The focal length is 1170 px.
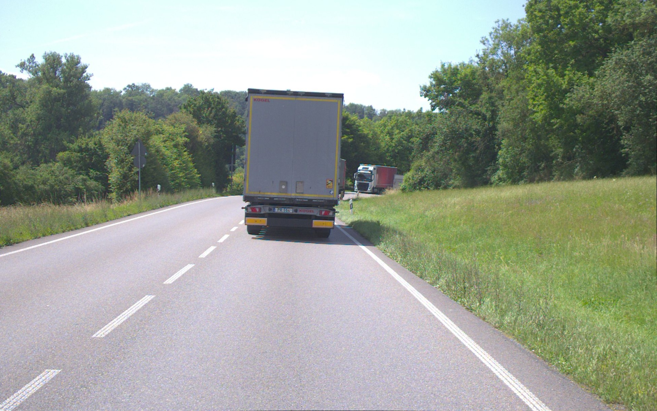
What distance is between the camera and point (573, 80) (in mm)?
73554

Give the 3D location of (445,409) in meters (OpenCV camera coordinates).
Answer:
(0.79, 1.38, 7.80)

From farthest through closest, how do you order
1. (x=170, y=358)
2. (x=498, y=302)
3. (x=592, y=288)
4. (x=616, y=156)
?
1. (x=616, y=156)
2. (x=592, y=288)
3. (x=498, y=302)
4. (x=170, y=358)

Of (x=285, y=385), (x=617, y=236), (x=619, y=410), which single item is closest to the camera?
(x=619, y=410)

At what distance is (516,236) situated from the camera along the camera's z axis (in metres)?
29.6

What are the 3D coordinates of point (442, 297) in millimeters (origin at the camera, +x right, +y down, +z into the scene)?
(1568, 1275, 15761)

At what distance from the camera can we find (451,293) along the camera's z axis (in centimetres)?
1631

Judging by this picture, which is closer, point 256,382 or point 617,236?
point 256,382

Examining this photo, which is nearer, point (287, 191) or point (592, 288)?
point (592, 288)

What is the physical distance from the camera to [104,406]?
7846 millimetres

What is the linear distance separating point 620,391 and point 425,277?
35.0 feet

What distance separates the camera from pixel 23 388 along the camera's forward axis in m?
8.36

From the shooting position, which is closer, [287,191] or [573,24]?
[287,191]

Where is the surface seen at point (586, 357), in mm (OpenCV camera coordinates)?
(2132, 1272, 9603)

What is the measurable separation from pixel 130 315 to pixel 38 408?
5.04 meters

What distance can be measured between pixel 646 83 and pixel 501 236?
131 ft

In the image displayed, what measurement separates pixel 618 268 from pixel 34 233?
1356cm

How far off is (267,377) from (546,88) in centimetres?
7112

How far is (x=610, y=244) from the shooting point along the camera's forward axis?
2324 centimetres

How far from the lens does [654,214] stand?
93.4 feet

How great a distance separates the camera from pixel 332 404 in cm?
792

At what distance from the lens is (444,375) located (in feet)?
30.3

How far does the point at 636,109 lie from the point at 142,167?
27.8 metres
